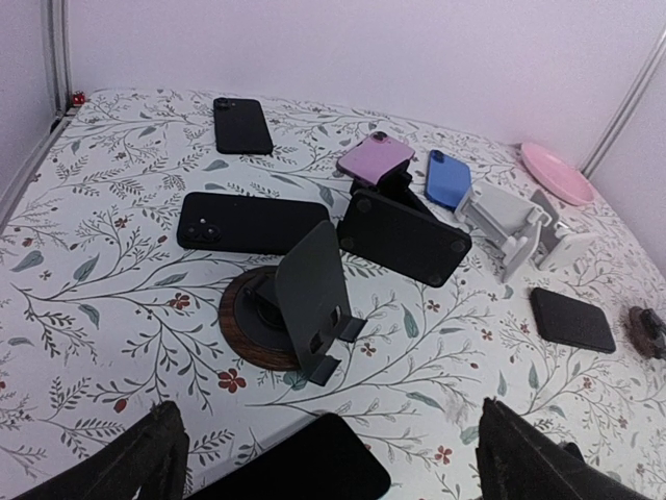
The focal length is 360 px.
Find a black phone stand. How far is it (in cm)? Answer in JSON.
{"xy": [283, 294], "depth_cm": 20.1}
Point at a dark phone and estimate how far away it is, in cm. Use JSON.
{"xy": [569, 322], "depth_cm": 34.5}
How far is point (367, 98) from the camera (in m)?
0.580
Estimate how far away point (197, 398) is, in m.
0.212
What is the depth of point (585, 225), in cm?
55.7
